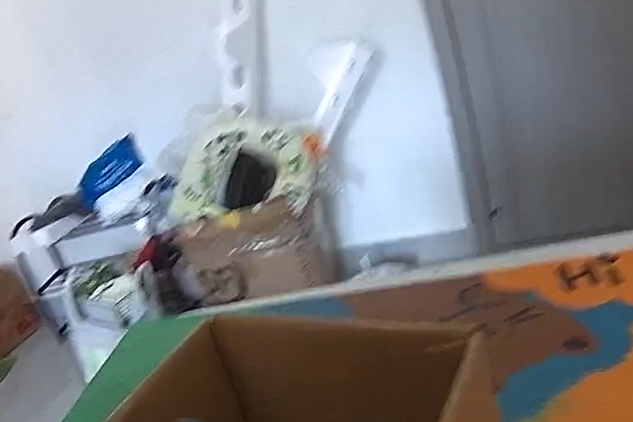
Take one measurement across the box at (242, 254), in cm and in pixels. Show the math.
True size ≈ 41.7 cm
Opposite edges: (191, 266), (324, 236)
Size in pixels = sqrt((324 - 191)^2 + (266 - 236)^2) = 136 px
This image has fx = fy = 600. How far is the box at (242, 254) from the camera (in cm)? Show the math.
Depth = focal length * true size / size in pixels = 600 * 41.7 / 136 = 184.0 cm
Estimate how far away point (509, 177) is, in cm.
182.3
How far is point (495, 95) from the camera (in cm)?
170.2
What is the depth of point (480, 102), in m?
1.73
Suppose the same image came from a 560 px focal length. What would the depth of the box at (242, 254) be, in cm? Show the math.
Depth = focal length * true size / size in pixels = 560 * 41.7 / 136 = 171.7 cm
